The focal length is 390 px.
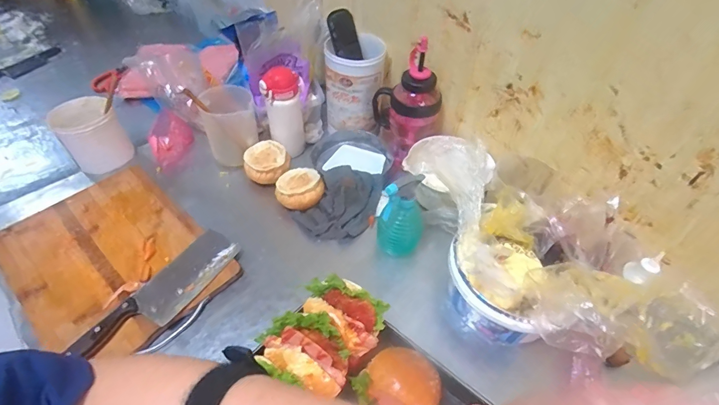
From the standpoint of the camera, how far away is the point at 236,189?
79.9 cm

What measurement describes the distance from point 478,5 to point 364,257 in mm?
471

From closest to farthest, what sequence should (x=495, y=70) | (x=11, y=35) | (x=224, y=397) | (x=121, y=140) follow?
1. (x=224, y=397)
2. (x=495, y=70)
3. (x=121, y=140)
4. (x=11, y=35)

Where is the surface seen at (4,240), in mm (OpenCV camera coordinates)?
(-620, 66, 673)

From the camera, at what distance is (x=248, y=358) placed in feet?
0.774

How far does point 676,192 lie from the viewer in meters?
0.550

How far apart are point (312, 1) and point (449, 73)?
14.30 inches

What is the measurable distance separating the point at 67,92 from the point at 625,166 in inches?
49.73

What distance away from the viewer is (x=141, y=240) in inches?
27.06

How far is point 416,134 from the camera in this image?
81.0 centimetres

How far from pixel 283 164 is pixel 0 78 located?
0.848 meters

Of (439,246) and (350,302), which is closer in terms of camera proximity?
(350,302)

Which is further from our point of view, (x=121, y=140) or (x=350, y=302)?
(x=121, y=140)

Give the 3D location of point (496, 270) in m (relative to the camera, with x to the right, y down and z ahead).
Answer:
(0.185, 0.092, 0.522)

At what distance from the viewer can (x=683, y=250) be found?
0.574m

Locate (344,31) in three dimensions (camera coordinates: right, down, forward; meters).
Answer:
(-0.031, -0.346, 0.777)

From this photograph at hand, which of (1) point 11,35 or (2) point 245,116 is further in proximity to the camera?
(1) point 11,35

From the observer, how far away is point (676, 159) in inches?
20.89

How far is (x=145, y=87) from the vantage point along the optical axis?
38.38 inches

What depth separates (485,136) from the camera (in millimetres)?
737

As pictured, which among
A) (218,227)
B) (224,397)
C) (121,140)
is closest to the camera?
(224,397)

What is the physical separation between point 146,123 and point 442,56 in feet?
2.579

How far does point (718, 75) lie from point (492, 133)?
1.054 ft
